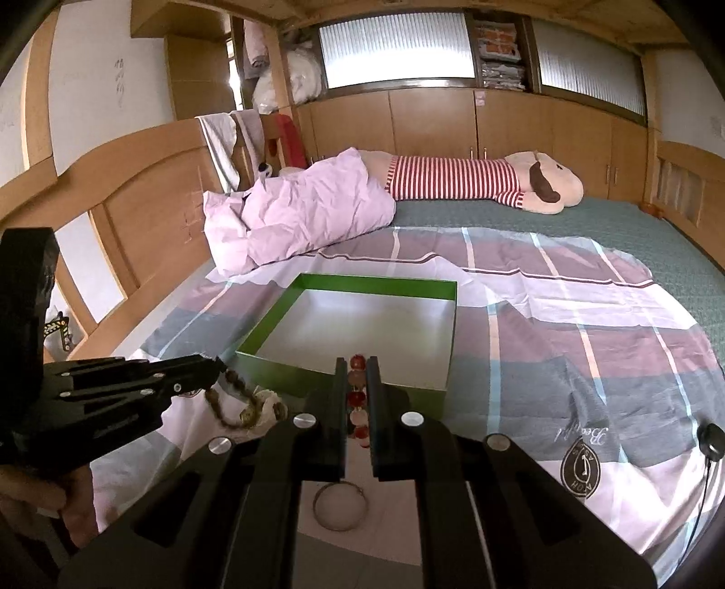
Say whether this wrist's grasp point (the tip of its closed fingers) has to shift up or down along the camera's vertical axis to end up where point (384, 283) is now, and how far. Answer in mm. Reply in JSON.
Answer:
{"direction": "up", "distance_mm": 55}

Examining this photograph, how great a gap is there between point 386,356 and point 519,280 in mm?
328

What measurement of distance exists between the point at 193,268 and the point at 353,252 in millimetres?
456

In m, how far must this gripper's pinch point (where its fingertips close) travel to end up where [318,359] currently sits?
0.30

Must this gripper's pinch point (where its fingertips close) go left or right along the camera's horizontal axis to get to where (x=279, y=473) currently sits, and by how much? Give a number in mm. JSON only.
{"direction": "left", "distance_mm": 19}

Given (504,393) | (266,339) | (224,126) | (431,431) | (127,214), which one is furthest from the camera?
(224,126)

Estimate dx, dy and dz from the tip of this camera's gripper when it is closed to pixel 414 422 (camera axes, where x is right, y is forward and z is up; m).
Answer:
(0.015, -0.056, 0.000)

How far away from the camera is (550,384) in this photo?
0.30m

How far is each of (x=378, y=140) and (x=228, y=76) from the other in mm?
2116

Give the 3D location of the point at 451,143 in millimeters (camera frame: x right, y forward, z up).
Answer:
(414, 1071, 678)

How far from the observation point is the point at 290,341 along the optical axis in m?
0.45

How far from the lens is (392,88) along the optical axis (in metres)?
1.01

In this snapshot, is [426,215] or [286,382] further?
[426,215]

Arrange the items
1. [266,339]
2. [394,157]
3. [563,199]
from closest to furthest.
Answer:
[266,339]
[563,199]
[394,157]

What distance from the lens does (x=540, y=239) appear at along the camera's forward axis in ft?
2.02

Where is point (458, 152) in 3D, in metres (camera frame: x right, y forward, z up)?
(0.449, 1.083, 0.642)

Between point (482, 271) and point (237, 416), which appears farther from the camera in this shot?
point (482, 271)

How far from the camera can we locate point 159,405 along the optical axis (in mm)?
104

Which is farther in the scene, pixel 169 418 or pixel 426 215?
pixel 426 215

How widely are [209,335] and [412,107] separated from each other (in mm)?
1177

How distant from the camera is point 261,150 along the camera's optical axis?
0.91 m

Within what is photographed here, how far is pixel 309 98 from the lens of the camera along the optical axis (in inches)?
43.01

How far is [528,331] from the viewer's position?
0.37 metres

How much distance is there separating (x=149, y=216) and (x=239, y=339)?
0.42 metres

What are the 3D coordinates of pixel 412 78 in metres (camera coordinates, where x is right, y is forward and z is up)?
(0.248, 0.989, 1.007)

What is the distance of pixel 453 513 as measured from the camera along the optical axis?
0.04m

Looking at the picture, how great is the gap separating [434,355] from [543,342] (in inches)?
6.72
